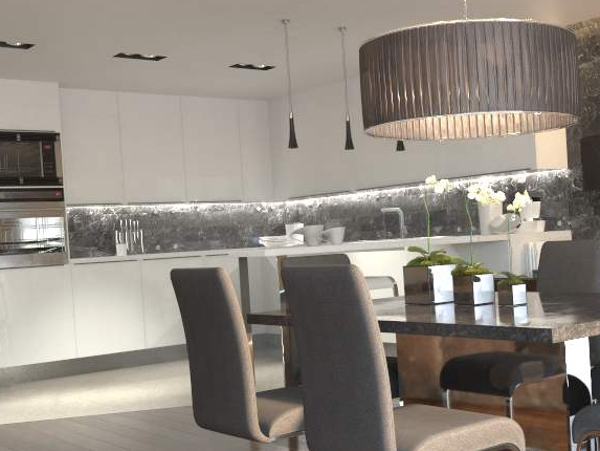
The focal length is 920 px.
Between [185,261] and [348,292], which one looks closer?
[348,292]

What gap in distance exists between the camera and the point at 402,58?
3072 mm

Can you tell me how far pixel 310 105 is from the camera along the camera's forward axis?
9089 mm

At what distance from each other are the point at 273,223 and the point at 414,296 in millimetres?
6583

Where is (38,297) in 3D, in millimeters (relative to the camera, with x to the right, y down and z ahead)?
(-2144, 604, 8146)

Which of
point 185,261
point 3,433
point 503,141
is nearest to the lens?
point 3,433

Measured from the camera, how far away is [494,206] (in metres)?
3.51

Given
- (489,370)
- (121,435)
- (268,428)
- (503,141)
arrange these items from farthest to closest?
1. (503,141)
2. (121,435)
3. (489,370)
4. (268,428)

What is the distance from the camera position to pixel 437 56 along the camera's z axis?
300cm

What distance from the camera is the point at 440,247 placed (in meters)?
7.06

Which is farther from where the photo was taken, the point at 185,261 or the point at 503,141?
the point at 185,261

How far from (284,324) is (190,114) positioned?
19.8 feet

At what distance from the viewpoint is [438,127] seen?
11.0ft

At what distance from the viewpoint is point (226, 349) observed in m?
3.03

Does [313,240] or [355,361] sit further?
[313,240]

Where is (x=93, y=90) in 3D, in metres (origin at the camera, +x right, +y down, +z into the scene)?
(-1.81, -1.20, 8.76)

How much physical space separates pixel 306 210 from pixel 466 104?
687 centimetres

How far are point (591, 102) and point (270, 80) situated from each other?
10.1ft

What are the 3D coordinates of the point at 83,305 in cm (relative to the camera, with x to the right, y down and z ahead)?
(-183, 70, 834)

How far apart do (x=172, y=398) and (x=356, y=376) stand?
435 cm

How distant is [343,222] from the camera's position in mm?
9262

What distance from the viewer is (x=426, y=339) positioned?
3.50m

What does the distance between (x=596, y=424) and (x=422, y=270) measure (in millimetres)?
1054
